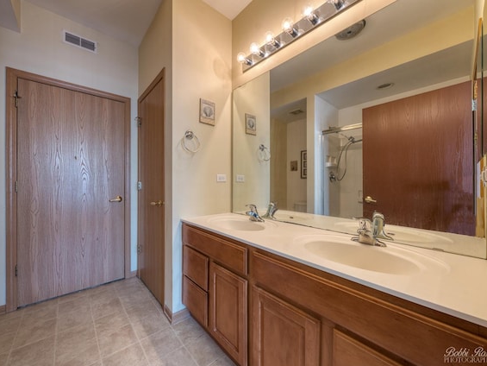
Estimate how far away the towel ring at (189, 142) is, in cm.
171.5
